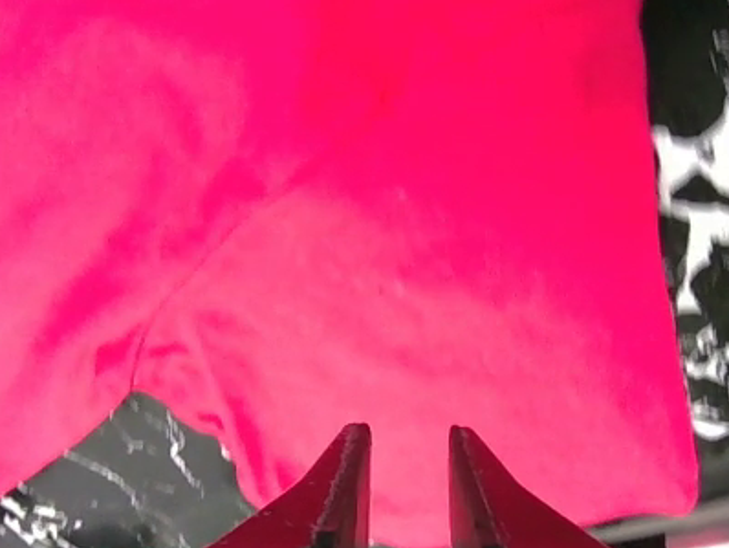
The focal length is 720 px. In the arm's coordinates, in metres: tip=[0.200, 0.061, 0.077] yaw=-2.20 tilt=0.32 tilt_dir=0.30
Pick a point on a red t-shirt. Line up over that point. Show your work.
Red t-shirt: at (292, 171)
Going straight down, the gripper lands at: (470, 269)
Gap right in the picture ≈ -0.047 m
Gap up in the picture ≈ 0.026 m
Picture right, in the arm's axes = (cos(yaw), sin(yaw)) = (cos(-2.20), sin(-2.20)) = (-0.589, -0.808)
Picture up, in the arm's axes = (-sin(yaw), cos(yaw)) = (0.808, -0.589)
Move = gap right * picture right + gap up * picture up = -0.047 * (-0.589, -0.808) + 0.026 * (0.808, -0.589) = (0.049, 0.023) m
New position = tip + move = (0.200, 0.061) + (0.049, 0.023) = (0.249, 0.084) m
Length of the move = sqrt(0.049^2 + 0.023^2) = 0.054 m
Lined up before moving (within 0.02 m)? 0.054 >= 0.02, so no
